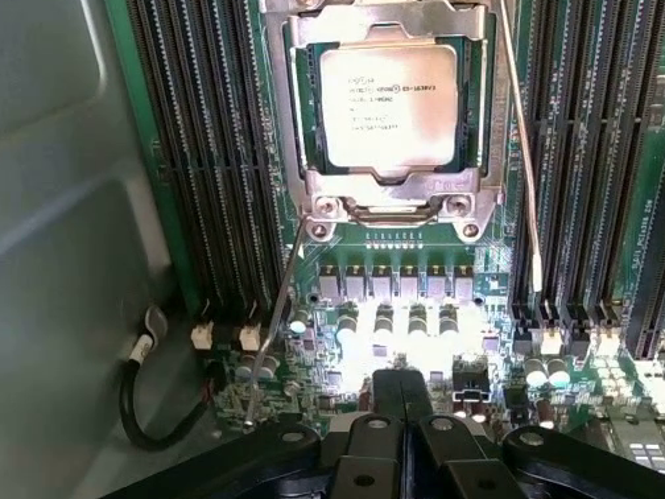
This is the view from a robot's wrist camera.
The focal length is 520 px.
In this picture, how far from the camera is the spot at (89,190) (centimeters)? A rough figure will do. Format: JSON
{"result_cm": 17}
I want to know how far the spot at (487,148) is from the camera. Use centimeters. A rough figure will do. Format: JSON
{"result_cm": 17}
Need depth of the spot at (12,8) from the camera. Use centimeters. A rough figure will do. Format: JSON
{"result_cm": 14}
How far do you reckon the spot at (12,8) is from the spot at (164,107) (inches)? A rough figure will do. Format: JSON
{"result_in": 2}
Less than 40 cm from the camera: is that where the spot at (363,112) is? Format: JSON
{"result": true}
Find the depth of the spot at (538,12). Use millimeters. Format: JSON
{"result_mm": 148}
